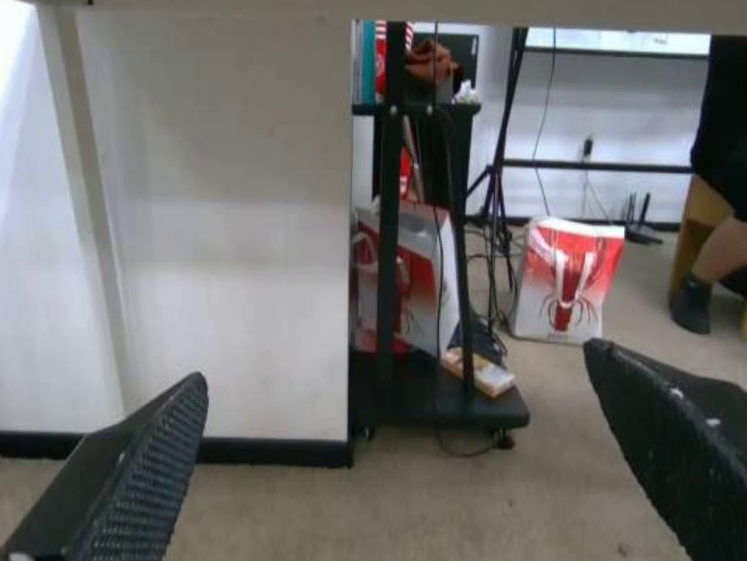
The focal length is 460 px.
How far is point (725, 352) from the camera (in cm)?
156.3
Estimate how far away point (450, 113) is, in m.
0.939
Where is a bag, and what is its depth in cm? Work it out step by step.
Location: (571, 258)
Endpoints: (520, 272), (608, 289)
Apparent span = sqrt((608 - 520)^2 + (289 - 272)^2) = 90 px
Actual span ≈ 27.2 cm
Depth = focal length * actual span / apparent span = 460 * 27.2 / 90 = 139.0 cm
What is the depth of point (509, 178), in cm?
284.3
